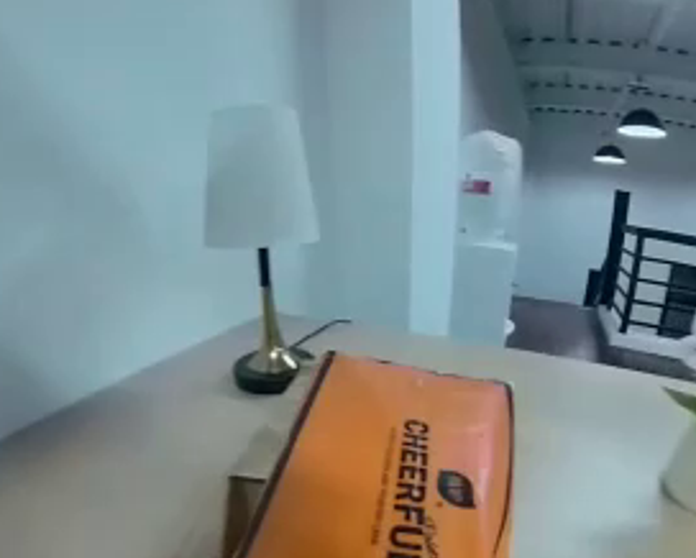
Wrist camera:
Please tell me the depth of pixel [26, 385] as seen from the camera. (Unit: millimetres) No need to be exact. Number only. 461
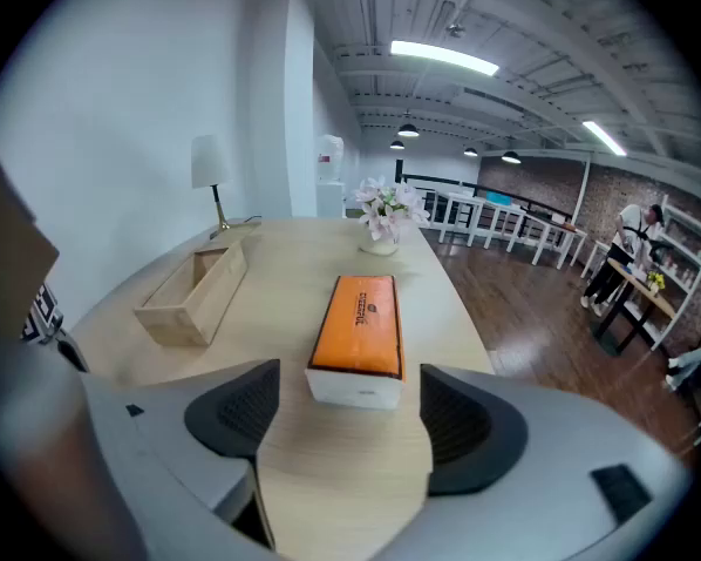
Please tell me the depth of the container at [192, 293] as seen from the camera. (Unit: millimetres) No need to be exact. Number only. 197
